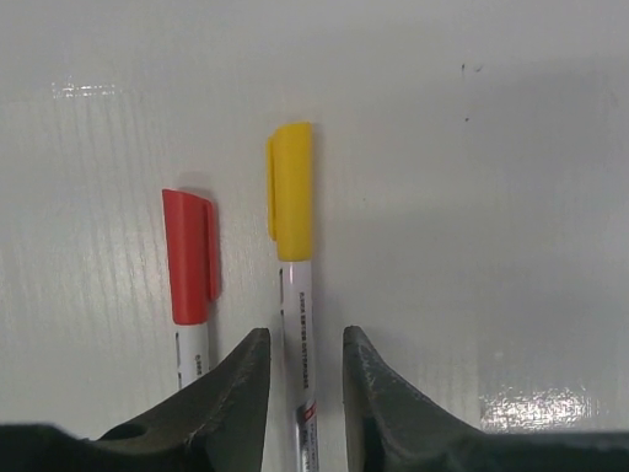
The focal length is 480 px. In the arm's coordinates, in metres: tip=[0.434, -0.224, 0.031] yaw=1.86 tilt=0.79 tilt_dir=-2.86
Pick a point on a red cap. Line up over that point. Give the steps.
Red cap: pixel (188, 214)
Spot straight below the gripper: (306, 334)
Error right in the image: about -0.036 m
Error up in the image: about 0.038 m
Image right, in the arm's axes = (cos(yaw), sin(yaw)) = (cos(1.86), sin(1.86)) = (-0.285, 0.958)
Image up, in the arm's axes = (-sin(yaw), cos(yaw)) = (-0.958, -0.285)
Move = error right * image right + error up * image up = -0.036 * (-0.285, 0.958) + 0.038 * (-0.958, -0.285) = (-0.026, -0.045) m
New position = tip + move = (0.434, -0.224) + (-0.026, -0.045) = (0.408, -0.269) m
Distance to move = sqrt((-0.026)^2 + (-0.045)^2) = 0.052 m
Lined up to begin with (within 0.02 m)? 0.052 >= 0.02, so no
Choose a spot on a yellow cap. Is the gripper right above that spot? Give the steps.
Yellow cap: pixel (290, 146)
Spot straight below the gripper: (306, 334)
Error right in the image: about -0.005 m
Error up in the image: about 0.058 m
Image right, in the arm's axes = (cos(yaw), sin(yaw)) = (cos(1.86), sin(1.86)) = (-0.285, 0.958)
Image up, in the arm's axes = (-sin(yaw), cos(yaw)) = (-0.958, -0.285)
Move = error right * image right + error up * image up = -0.005 * (-0.285, 0.958) + 0.058 * (-0.958, -0.285) = (-0.054, -0.021) m
New position = tip + move = (0.434, -0.224) + (-0.054, -0.021) = (0.380, -0.245) m
Distance to move = sqrt((-0.054)^2 + (-0.021)^2) = 0.058 m
Lined up (within 0.02 m)? 0.058 >= 0.02, so no
